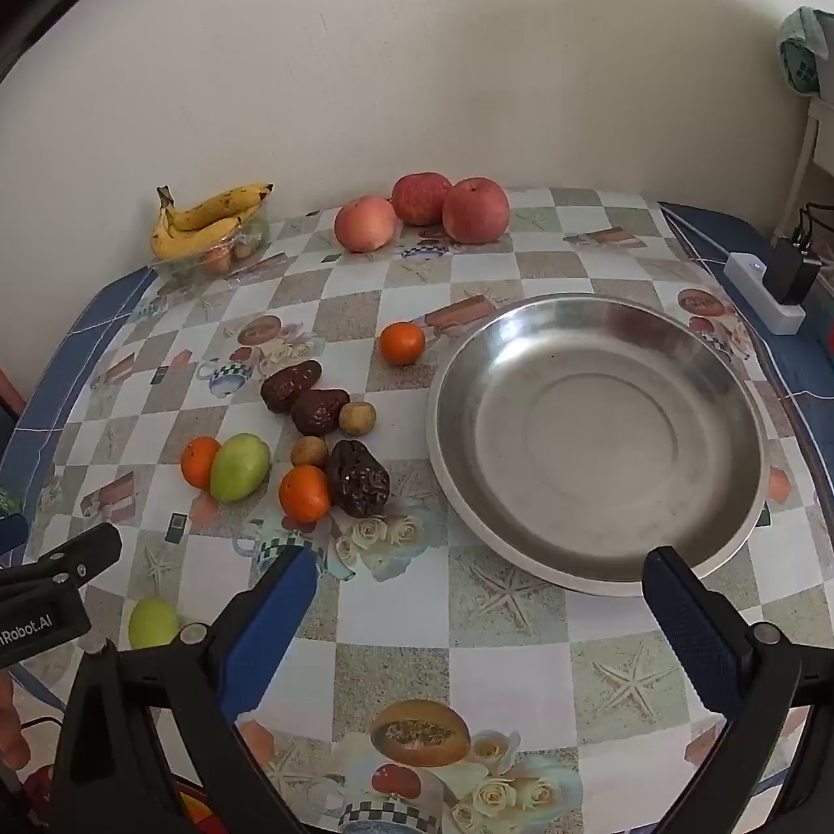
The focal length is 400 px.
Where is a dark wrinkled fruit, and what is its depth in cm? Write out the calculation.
Pixel: (357, 478)
Edge pixels: (329, 483), (387, 471)
Size in the image = sqrt((387 - 329)**2 + (483 - 471)**2) = 59 px
Real size ~ 3.5 cm
Depth = focal length * real size / size in the image = 400 * 3.5 / 59 = 23.7 cm
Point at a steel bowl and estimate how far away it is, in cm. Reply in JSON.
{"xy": [591, 434], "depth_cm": 26.6}
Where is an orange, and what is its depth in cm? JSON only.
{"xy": [303, 493], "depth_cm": 21.9}
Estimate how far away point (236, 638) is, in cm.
6.2
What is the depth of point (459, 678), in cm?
18.4
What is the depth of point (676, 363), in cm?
28.4
